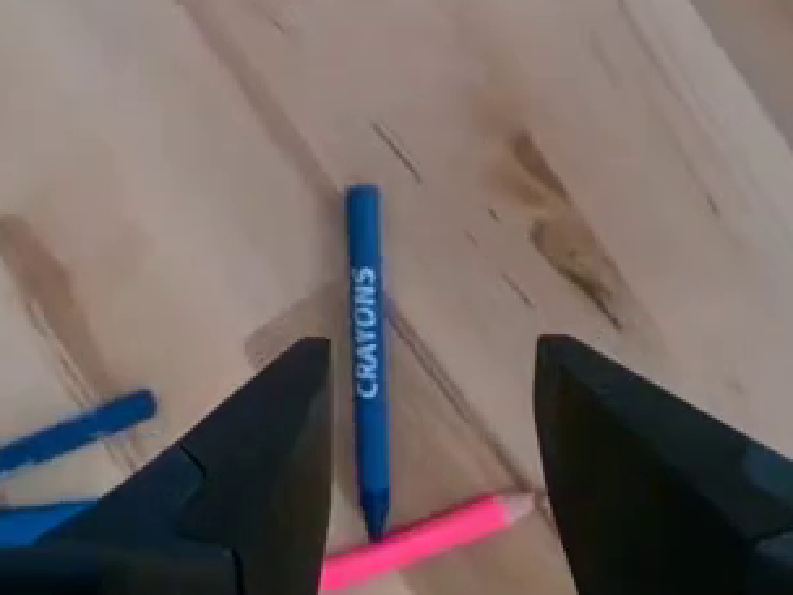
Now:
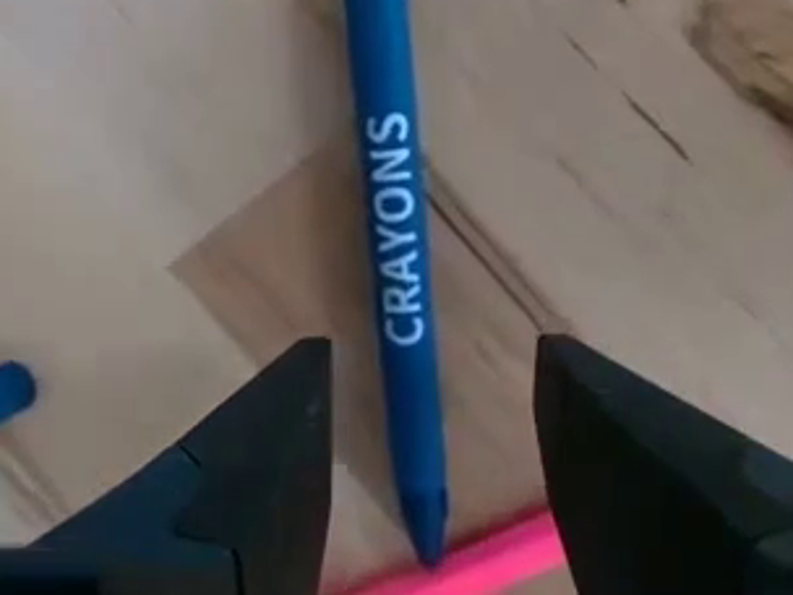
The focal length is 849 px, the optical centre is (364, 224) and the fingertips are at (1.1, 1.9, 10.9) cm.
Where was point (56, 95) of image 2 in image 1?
[189, 242]
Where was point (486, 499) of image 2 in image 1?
[415, 502]
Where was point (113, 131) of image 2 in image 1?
[217, 264]
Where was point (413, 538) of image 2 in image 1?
[367, 525]
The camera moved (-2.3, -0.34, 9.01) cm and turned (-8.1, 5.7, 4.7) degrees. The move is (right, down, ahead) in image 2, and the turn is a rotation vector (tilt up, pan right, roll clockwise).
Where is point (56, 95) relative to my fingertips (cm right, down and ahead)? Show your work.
Match in image 1: (189, 242)
Lens distortion: small
Without the rotation = (189, 242) rotated by (8.1, -5.7, -4.7) degrees = (95, 139)
Parallax in y = 139 − 95 = 44 px
Pixels from centre = 139 − 224 = -85 px
Depth = (focal length × move down − pixels from centre × move ahead) / parallax = (849 × (-0.34) − (-85) × 9.01) / 44 = (-288.66 − (-765.85)) / 44 = 477.19 / 44 = 10.8 cm
Right of the camera = (x − centre x) × depth / focal length = (56 − 364) × 10.8 / 849 = -3.9 cm
Down from the camera = (y − centre y) × depth / focal length = (95 − 224) × 10.8 / 849 = -1.6 cm
From the fingertips = (right, down, depth) − fingertips = (-3.9, -1.6, 10.8) − (1.1, 1.9, 10.9) = (-5.0, -3.5, -0.1) cm
Would closing now pinch that exact spot? no
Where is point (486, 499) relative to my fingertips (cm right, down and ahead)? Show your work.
Match in image 1: (415, 502)
Lens distortion: small
Without the rotation = (415, 502) rotated by (8.1, -5.7, -4.7) degrees = (347, 372)
Parallax in x = 347 − 486 = -139 px
Pixels from centre = 347 − 364 = -17 px
Depth = (focal length × move right − pixels from centre × move ahead) / parallax = (849 × (-2.3) − (-17) × 9.01) / (-139) = (-1952.7 − (-153.17)) / (-139) = -1799.53 / (-139) = 12.9 cm
Right of the camera = (x − centre x) × depth / focal length = (486 − 364) × 12.9 / 849 = 1.9 cm
Down from the camera = (y − centre y) × depth / focal length = (499 − 224) × 12.9 / 849 = 4.2 cm
From the fingertips = (right, down, depth) − fingertips = (1.9, 4.2, 12.9) − (1.1, 1.9, 10.9) = (0.8, 2.3, 2.0) cm
Would closing now pinch that exact spot? no
